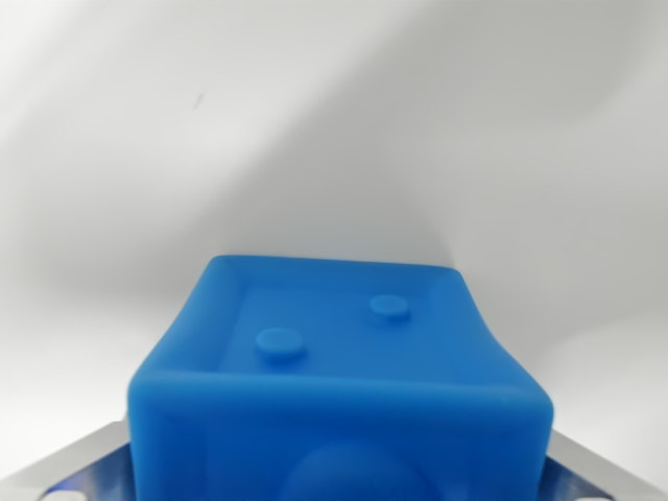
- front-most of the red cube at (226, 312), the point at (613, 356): not in view
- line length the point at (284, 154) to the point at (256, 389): 0.05 m
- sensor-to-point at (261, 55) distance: 0.10 m
